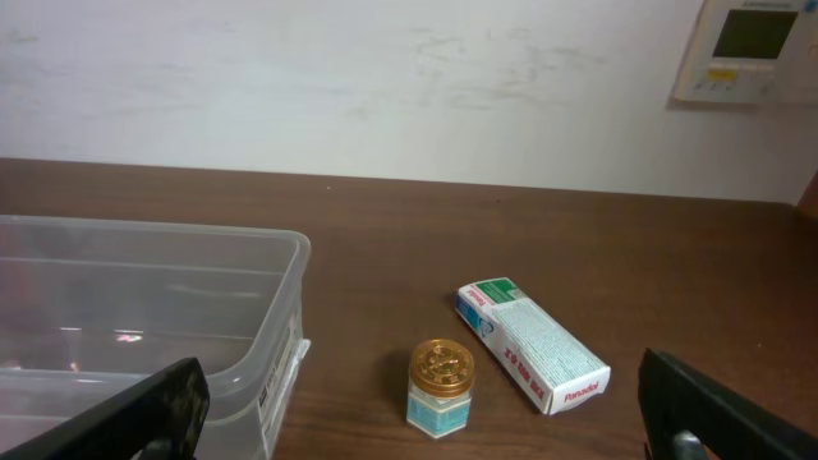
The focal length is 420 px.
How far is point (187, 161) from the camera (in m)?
0.628
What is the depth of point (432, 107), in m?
0.571
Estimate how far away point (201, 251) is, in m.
0.286
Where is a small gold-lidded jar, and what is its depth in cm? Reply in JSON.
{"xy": [441, 366], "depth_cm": 25.0}
